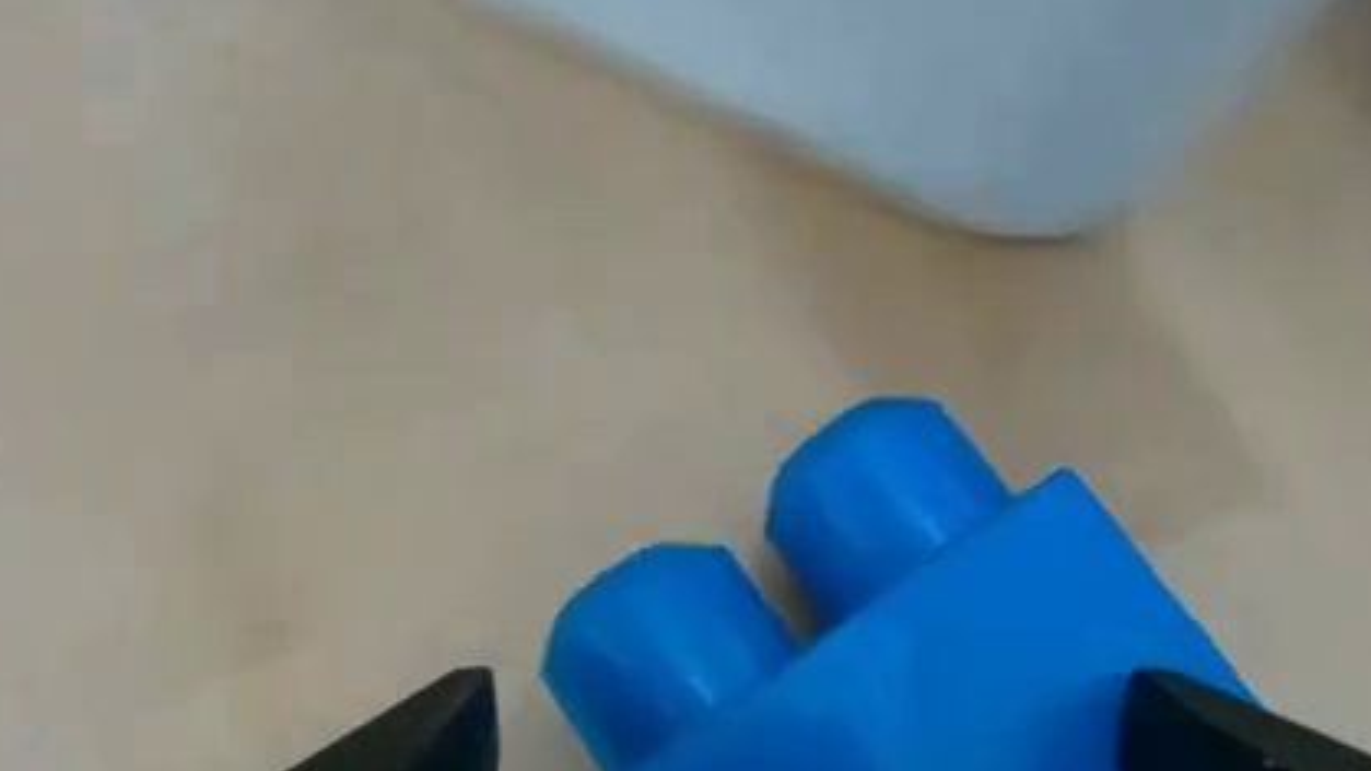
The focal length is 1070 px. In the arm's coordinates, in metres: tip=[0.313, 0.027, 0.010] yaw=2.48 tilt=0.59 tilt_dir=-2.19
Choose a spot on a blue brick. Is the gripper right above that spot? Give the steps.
Blue brick: at (893, 726)
Going straight down, the gripper lands at: (822, 715)
Gap right in the picture ≈ 0.006 m
Gap up in the picture ≈ -0.001 m
Picture right, in the arm's axes = (cos(yaw), sin(yaw)) = (cos(2.48), sin(2.48)) = (-0.789, 0.614)
Picture up, in the arm's axes = (-sin(yaw), cos(yaw)) = (-0.614, -0.789)
Move = gap right * picture right + gap up * picture up = 0.006 * (-0.789, 0.614) + (-0.001) * (-0.614, -0.789) = (-0.004, 0.004) m
Goal = tip + move = (0.313, 0.027) + (-0.004, 0.004) = (0.309, 0.031) m
Length of the move = sqrt((-0.004)^2 + 0.004^2) = 0.006 m
Lined up (within 0.02 m)? 0.006 < 0.02, so yes
